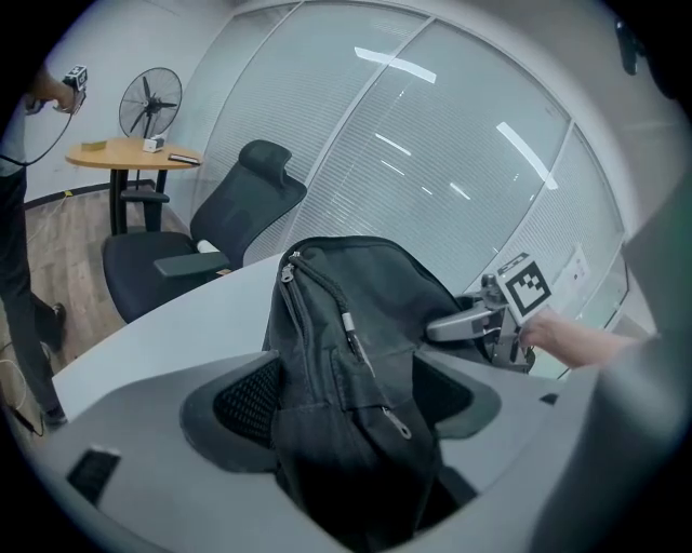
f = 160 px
**Question:** please estimate depth for the surface at (266, 235)
**Answer:** ~101.8 centimeters

**Question:** From where the camera stands, is the surface at (260, 226) or the surface at (344, 215) closer?
**Answer:** the surface at (260, 226)

**Question:** What is the true 3D distance from the surface at (324, 176) to the surface at (199, 265)?
**Answer:** ~74.6 centimeters

**Question:** I'm trying to tell which is farther from the camera, the surface at (199, 265) or the surface at (492, 201).
**Answer:** the surface at (492, 201)

**Question:** depth from camera for the surface at (320, 205)
**Answer:** ~88.5 centimeters

